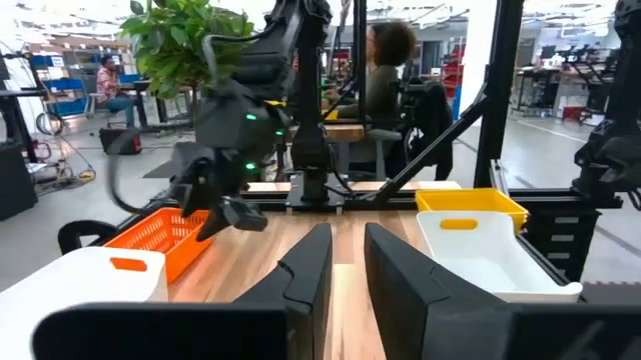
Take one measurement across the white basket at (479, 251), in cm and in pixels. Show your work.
Actual size ≈ 22.9 cm
Opposite edges: (421, 212), (577, 296)
Size in the image = √((577 - 421)² + (296 - 212)²) = 177 px
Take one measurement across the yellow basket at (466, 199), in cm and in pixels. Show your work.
Actual size ≈ 18.6 cm
Opposite edges: (419, 191), (526, 215)
Size in the image = √((526 - 419)² + (215 - 191)²) = 110 px
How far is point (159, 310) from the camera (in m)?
0.034
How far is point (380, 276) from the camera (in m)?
0.083
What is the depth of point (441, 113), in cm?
183.5
